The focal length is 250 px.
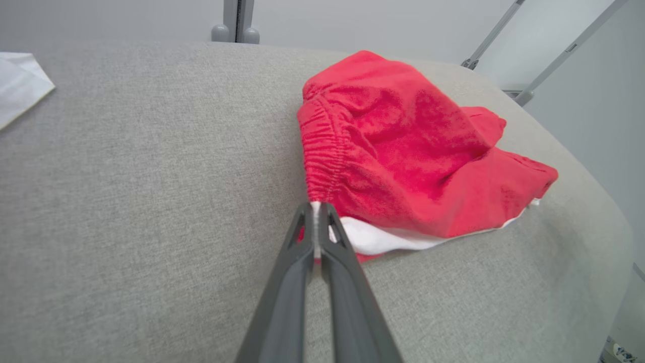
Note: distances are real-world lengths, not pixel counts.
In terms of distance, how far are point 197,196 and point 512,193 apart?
0.863 feet

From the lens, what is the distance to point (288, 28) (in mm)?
601

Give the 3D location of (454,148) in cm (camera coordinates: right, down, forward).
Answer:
(9.9, -3.4, 18.5)

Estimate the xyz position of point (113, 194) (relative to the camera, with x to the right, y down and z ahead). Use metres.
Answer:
(-0.119, 0.000, 0.137)

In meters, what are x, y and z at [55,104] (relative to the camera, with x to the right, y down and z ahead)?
(-0.185, -0.062, 0.160)

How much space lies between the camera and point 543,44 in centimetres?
104.5

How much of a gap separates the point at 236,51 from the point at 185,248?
0.243 m

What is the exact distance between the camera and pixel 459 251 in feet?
0.652

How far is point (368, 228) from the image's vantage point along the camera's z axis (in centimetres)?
13.4

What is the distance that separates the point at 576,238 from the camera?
0.918 ft

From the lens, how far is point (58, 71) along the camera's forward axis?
0.594 ft

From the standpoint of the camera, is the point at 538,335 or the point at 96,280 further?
the point at 538,335

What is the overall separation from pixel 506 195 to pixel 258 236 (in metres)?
0.223

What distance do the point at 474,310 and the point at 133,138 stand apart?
26.6 centimetres

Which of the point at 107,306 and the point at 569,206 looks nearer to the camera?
the point at 107,306

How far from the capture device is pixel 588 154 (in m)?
0.812

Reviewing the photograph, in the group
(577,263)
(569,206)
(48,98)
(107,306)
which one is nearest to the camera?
(107,306)

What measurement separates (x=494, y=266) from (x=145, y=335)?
0.243 m

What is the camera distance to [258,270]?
0.139 meters

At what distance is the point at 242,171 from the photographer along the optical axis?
172mm

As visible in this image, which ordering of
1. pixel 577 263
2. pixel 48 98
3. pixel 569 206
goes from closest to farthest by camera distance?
pixel 48 98, pixel 577 263, pixel 569 206

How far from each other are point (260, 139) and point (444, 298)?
17.8 centimetres

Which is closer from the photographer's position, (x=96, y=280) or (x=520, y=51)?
(x=96, y=280)
